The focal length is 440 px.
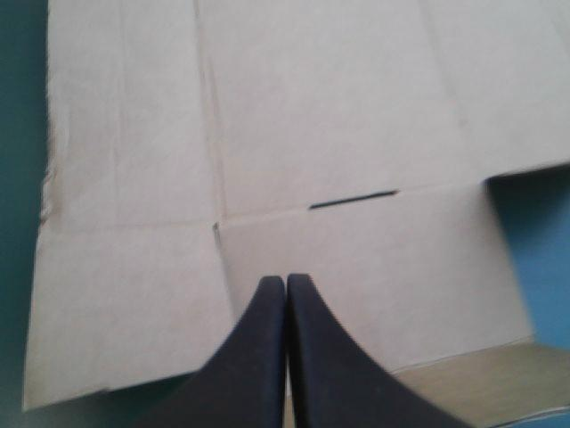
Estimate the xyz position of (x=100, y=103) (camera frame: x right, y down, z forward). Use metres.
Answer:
(-0.125, -0.061, 0.305)

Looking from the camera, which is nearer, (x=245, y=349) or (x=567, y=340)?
(x=245, y=349)

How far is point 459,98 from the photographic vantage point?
32.3cm

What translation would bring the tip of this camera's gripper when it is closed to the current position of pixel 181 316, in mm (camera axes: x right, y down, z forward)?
(-58, 39, 130)

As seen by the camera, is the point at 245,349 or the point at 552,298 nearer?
the point at 245,349

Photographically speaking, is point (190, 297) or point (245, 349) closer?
point (245, 349)

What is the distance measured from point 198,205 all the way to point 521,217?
8.29 inches

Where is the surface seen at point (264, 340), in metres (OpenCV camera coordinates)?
(-0.003, 0.028, 0.084)

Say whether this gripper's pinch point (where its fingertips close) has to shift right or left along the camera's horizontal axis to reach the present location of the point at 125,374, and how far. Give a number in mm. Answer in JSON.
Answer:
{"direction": "left", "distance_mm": 84}

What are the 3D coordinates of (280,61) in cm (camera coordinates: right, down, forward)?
(0.0, -9.7, 32.7)

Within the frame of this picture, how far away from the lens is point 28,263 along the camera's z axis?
0.862 ft

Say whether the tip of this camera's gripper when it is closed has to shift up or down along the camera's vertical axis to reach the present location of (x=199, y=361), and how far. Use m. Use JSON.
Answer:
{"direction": "down", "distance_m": 0.061}

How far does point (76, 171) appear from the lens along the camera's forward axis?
11.17 inches

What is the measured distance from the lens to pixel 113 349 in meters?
0.239

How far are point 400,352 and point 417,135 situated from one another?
0.479ft

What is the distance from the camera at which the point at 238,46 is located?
33.0 centimetres

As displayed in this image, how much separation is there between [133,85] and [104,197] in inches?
3.39

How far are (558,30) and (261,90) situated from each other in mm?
240

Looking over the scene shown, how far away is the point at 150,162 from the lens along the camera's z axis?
0.951ft

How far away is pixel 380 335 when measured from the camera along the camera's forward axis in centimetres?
25.9

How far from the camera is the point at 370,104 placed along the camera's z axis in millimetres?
318

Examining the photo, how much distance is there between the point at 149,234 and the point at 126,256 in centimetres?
1.8

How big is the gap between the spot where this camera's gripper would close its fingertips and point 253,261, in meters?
0.152

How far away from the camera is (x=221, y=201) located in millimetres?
283

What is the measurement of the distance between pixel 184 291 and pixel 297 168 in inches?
4.20
